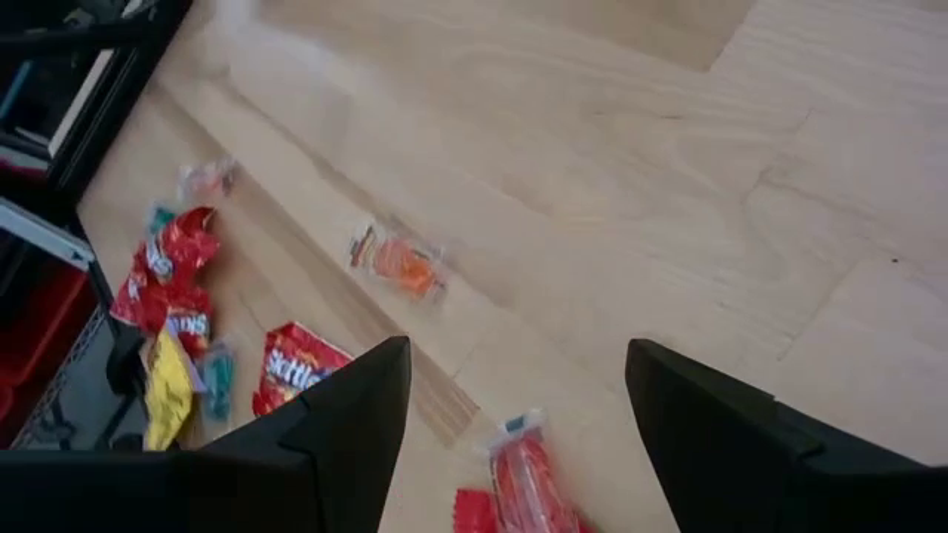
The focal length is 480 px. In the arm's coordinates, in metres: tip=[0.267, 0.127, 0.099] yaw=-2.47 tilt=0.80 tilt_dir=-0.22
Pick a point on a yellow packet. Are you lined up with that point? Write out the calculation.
Yellow packet: pixel (172, 390)
Going straight down, the gripper lands at: (643, 366)
Gap right in the picture: about -0.302 m
Gap up in the picture: about -0.013 m
Picture right, in the arm's axes = (cos(yaw), sin(yaw)) = (cos(-2.47), sin(-2.47)) = (-0.783, -0.622)
Picture up, in the arm's axes = (-sin(yaw), cos(yaw)) = (0.622, -0.783)
Move = gap right * picture right + gap up * picture up = -0.302 * (-0.783, -0.622) + (-0.013) * (0.622, -0.783) = (0.228, 0.198) m
Target = tip + move = (0.267, 0.127) + (0.228, 0.198) = (0.495, 0.325) m
Length of the move = sqrt(0.228^2 + 0.198^2) = 0.302 m
Lined up (within 0.02 m)? 0.302 >= 0.02, so no
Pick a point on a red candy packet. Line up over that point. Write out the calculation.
Red candy packet: pixel (301, 360)
Going straight down, the gripper lands at: (643, 366)
Gap right in the picture: about -0.194 m
Gap up in the picture: about 0.006 m
Picture right, in the arm's axes = (cos(yaw), sin(yaw)) = (cos(-2.47), sin(-2.47)) = (-0.783, -0.622)
Picture up, in the arm's axes = (-sin(yaw), cos(yaw)) = (0.622, -0.783)
Move = gap right * picture right + gap up * picture up = -0.194 * (-0.783, -0.622) + 0.006 * (0.622, -0.783) = (0.156, 0.116) m
Target = tip + move = (0.267, 0.127) + (0.156, 0.116) = (0.423, 0.243) m
Length of the move = sqrt(0.156^2 + 0.116^2) = 0.194 m
Lined up to begin with (within 0.02 m)? 0.194 >= 0.02, so no
